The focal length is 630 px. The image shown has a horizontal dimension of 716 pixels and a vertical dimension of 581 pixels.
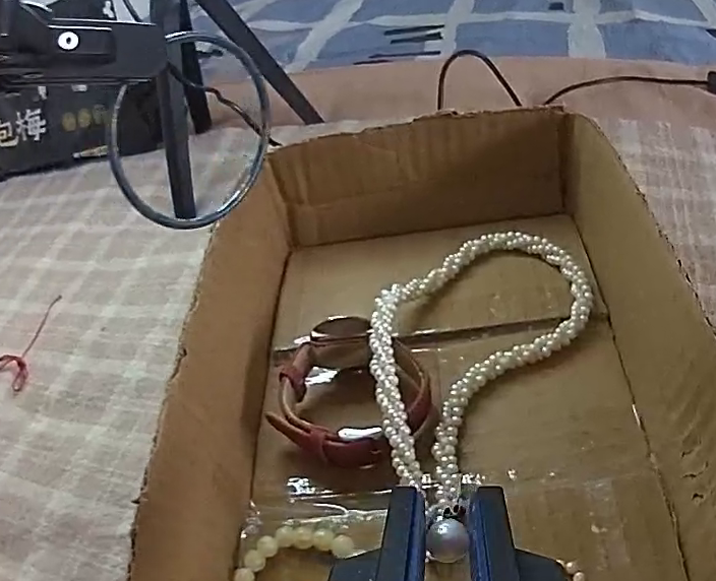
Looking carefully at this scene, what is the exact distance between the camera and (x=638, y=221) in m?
0.224

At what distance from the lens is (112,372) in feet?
1.021

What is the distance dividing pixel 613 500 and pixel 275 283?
0.190 meters

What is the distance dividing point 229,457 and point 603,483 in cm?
13.7

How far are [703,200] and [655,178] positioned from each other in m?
0.032

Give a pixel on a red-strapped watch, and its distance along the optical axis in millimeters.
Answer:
(348, 401), 256 millimeters

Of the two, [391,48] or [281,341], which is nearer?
[281,341]

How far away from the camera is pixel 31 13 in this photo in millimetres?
140

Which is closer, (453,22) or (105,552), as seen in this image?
(105,552)

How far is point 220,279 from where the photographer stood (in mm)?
259

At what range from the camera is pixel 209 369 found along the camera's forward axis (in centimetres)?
23.2

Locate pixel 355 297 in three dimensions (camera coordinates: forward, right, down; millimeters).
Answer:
(302, -1, 3)

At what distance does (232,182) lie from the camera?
42.2cm

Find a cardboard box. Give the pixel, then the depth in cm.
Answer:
(673,269), 19.5 cm

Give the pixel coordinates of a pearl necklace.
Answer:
(511, 320)

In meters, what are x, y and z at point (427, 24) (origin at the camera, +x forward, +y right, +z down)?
(0.639, 0.068, -0.291)

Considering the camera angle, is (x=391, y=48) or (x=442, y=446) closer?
(x=442, y=446)

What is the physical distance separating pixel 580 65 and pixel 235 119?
0.926 feet

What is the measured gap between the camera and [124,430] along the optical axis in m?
0.280

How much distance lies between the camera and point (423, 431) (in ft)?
0.776

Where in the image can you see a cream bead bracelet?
(266, 564)
